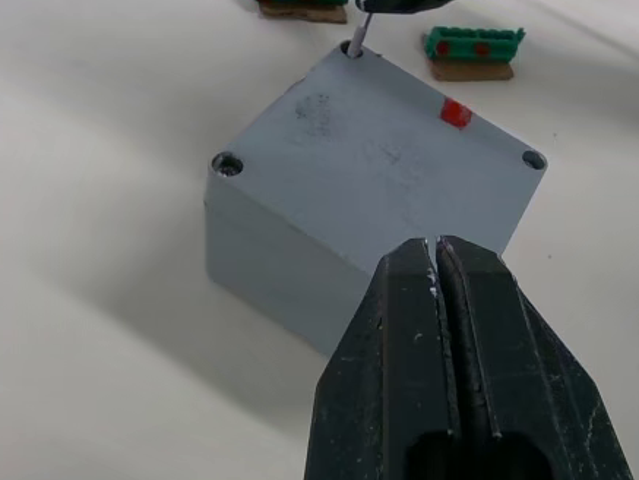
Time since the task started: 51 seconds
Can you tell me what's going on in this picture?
A dark gripper points toward a grey box on a pale surface, with a tool tip at one of the box's corner holes and small green pieces nearby.
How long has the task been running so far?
The task has been running for 51 seconds.
Quick one: depth of the lid at (x=379, y=147)? No need to be exact.
0.15m or so.
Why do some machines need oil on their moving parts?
Oil reduces friction, so the parts move smoothly and wear out more slowly.
Range to point (x=395, y=312)? No need to be exact.
It's about 0.07m away.
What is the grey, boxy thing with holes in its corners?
A grey enclosure box
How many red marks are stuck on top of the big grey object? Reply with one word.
One
